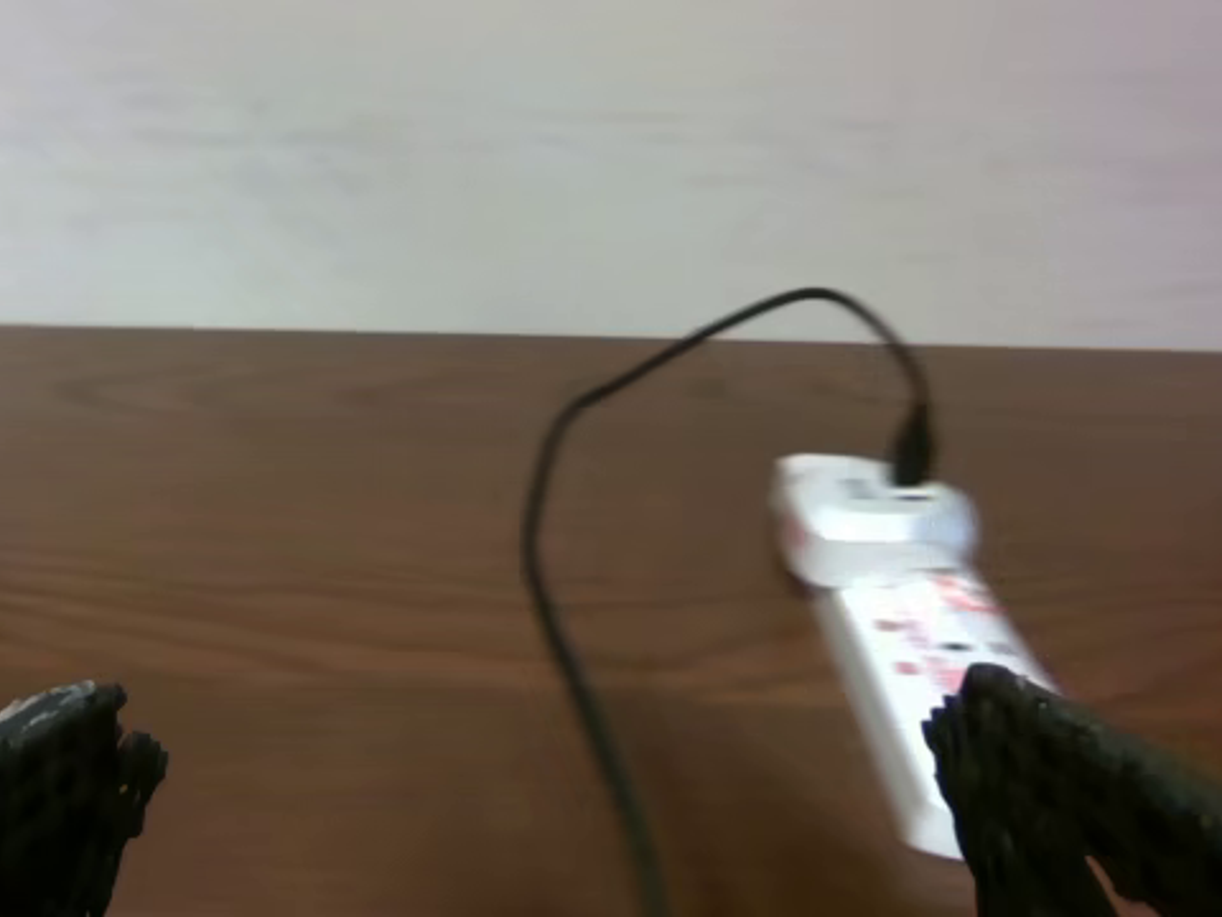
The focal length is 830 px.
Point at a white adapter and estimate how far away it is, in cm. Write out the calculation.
Position in the image: (879, 538)
Opposite edges: (840, 670), (995, 604)
Apparent size = √((995 − 840)² + (670 − 604)²) = 168 px
Actual size ≈ 6.9 cm
Depth = focal length × actual size ÷ apparent size = 830 × 6.9 ÷ 168 = 34.1 cm
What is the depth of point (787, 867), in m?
0.26
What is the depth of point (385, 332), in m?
0.63
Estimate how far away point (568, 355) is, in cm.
58.5
